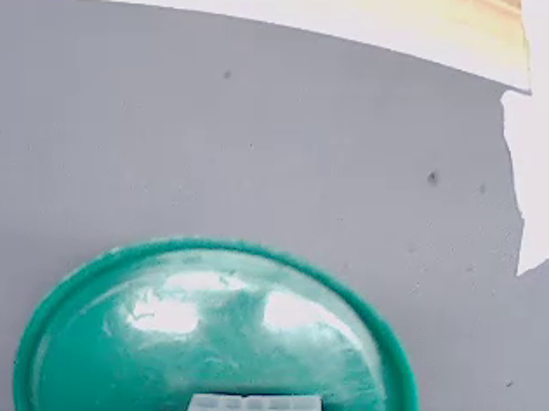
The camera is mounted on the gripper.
**Question:** Estimate depth: the lid at (127,342). (in inches) Round it.
**Answer:** 4 in

**Question:** Estimate, in the real 3D scene, the distance from the lid at (127,342) to pixel (219,127). (in inches) Round it.
**Answer:** 2 in

**Question:** Guess how far pixel (285,61) is from the lens. (in inches) Round it.
**Answer:** 4 in

